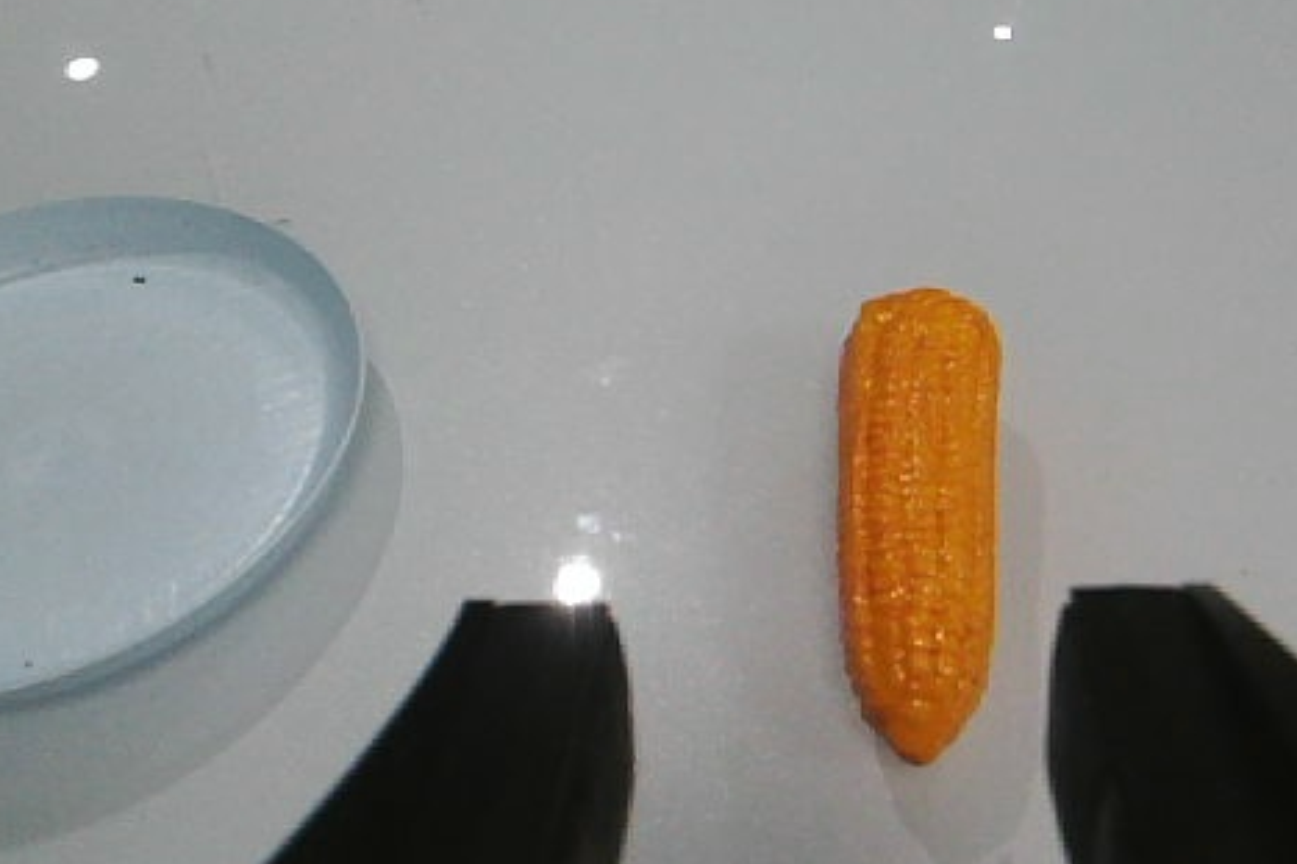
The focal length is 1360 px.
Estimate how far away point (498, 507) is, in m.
0.400
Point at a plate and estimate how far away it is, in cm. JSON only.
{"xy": [145, 368], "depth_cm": 44.0}
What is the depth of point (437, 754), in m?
0.093
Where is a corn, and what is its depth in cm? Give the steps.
Position in the image: (923, 354)
Edge pixels: (919, 290), (919, 762)
Apparent size = 762 - 290 = 472 px
True size ≈ 13.0 cm
Depth = focal length * true size / apparent size = 1360 * 13.0 / 472 = 37.5 cm
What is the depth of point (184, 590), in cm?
38.5
